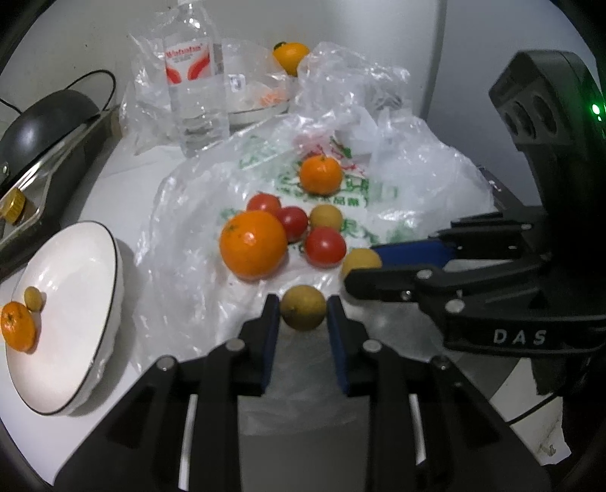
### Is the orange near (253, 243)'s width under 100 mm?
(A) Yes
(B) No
(A) Yes

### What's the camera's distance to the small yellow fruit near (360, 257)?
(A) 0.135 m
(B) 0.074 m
(A) 0.135 m

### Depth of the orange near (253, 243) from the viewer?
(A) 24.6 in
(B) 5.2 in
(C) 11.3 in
(B) 5.2 in

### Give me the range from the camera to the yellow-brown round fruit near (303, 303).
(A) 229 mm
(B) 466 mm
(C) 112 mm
(C) 112 mm

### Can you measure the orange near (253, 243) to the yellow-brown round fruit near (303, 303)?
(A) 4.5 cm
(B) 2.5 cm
(A) 4.5 cm

